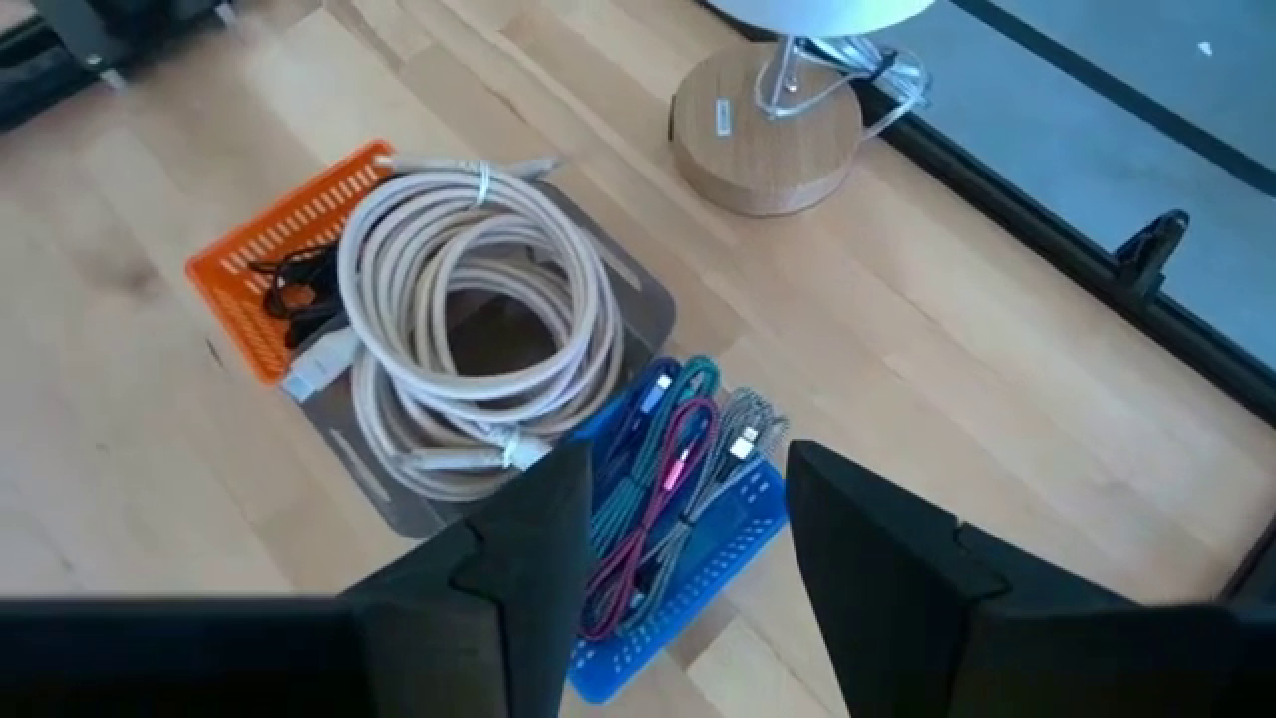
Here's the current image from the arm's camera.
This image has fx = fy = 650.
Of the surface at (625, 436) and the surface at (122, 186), the surface at (625, 436) is higher.
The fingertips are 308 mm off the work surface.
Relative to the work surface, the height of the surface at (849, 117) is 34 mm.
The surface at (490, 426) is 97 mm above the work surface.
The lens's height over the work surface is 416 mm.
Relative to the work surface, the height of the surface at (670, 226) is 0 mm.
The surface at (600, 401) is 58 mm above the work surface.
